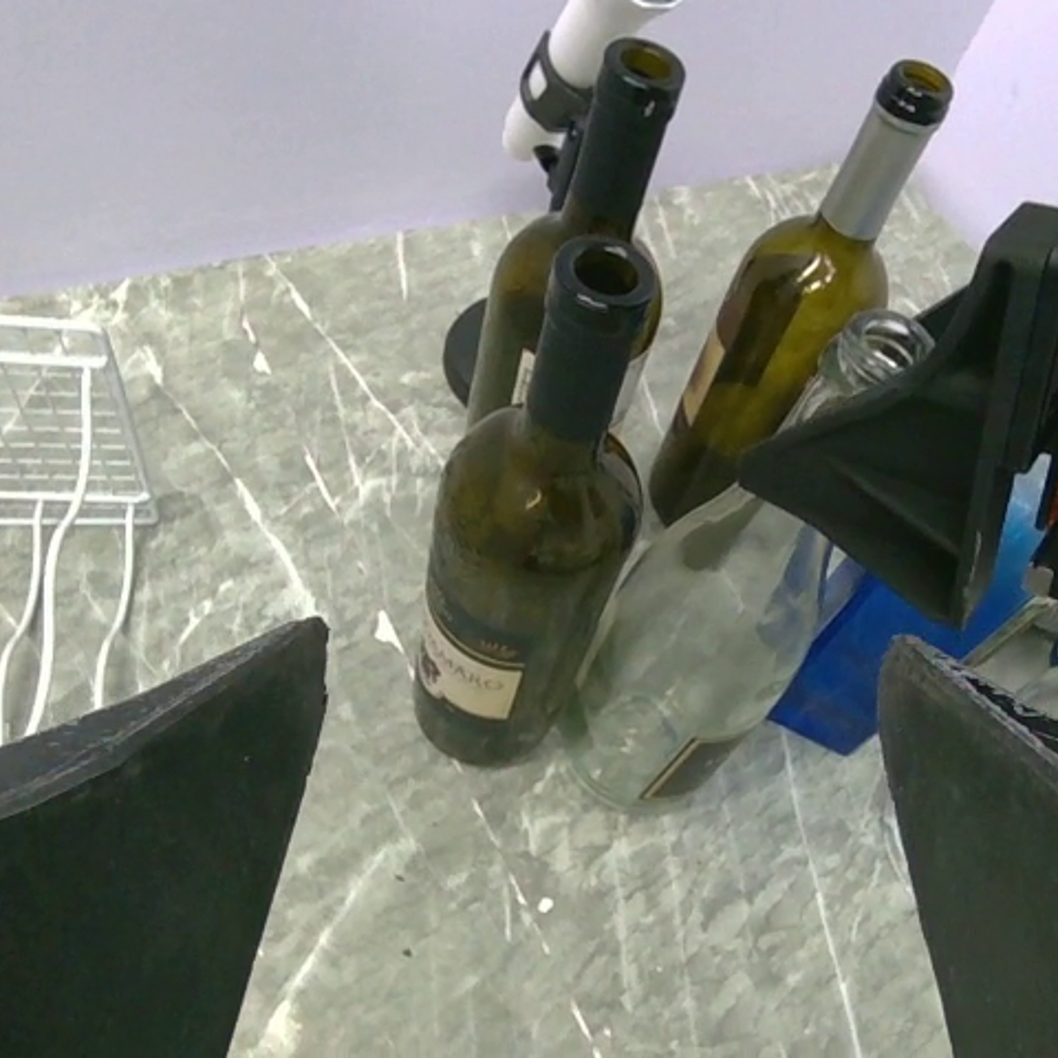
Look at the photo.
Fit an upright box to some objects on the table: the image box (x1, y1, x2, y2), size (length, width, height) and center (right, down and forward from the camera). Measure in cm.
green wine bottle: [414, 236, 659, 765]; [6.7, 5.4, 29.1]; [-0.4, 2.2, 37.1] cm

